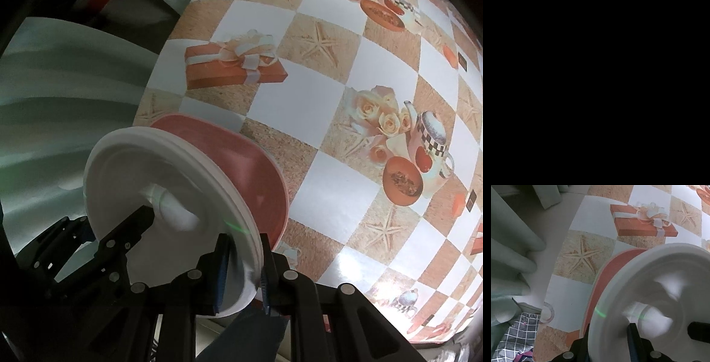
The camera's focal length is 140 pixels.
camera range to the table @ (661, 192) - 178 millimetres
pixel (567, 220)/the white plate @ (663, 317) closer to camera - The white plate @ (663, 317)
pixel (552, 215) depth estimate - 753 millimetres
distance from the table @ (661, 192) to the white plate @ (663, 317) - 180 millimetres
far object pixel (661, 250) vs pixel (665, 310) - Pixel (665, 310)
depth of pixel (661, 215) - 168 millimetres
